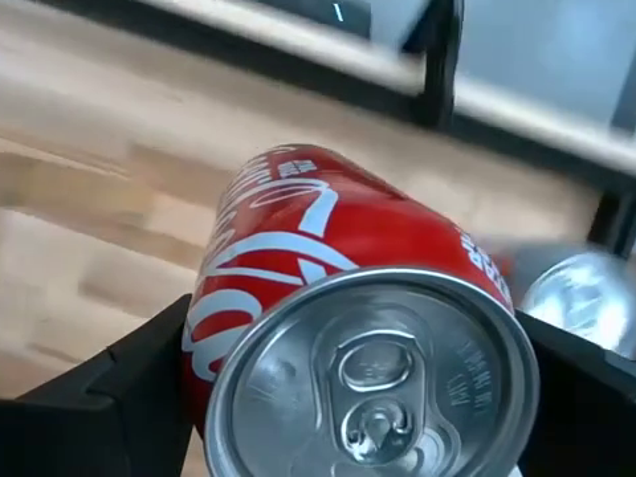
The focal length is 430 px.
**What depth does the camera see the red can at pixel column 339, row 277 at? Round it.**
7 centimetres.

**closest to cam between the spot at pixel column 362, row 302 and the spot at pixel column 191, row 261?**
The spot at pixel column 362, row 302.

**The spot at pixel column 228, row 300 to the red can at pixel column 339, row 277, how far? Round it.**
2 centimetres.

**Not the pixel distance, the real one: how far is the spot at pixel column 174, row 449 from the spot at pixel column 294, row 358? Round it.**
3 centimetres.

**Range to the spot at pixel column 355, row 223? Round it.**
8 centimetres.

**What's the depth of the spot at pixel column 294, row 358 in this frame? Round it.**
7 centimetres.

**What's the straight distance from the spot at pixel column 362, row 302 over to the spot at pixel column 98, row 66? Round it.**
31 centimetres.

